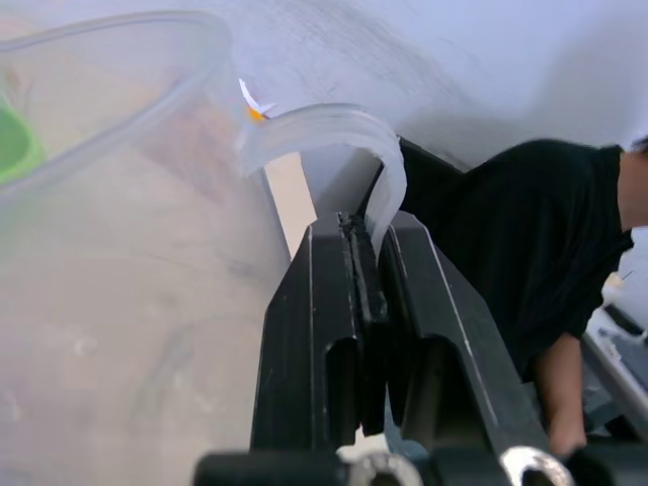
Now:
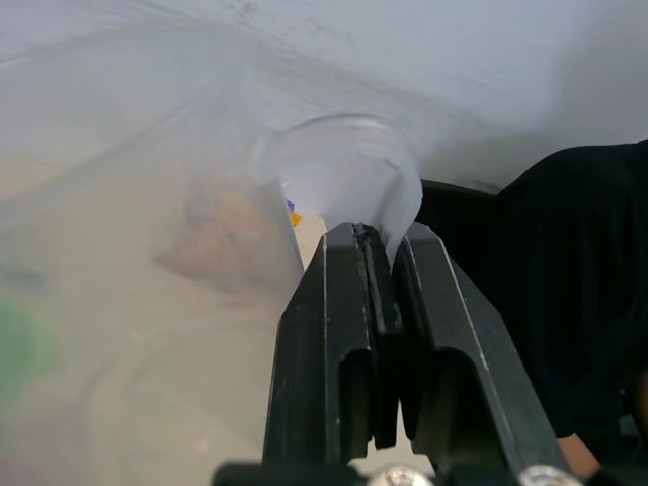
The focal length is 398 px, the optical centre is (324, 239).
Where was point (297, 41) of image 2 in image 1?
out of view
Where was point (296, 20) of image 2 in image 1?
out of view
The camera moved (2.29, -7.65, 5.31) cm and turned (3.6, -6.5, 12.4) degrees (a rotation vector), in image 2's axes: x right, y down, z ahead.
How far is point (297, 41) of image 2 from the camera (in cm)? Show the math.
Match in image 1: out of view, so can't triangulate
Depth by eye ≈ 49.6 cm
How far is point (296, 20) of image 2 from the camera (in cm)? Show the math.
Match in image 1: out of view, so can't triangulate
Depth by eye ≈ 48.5 cm
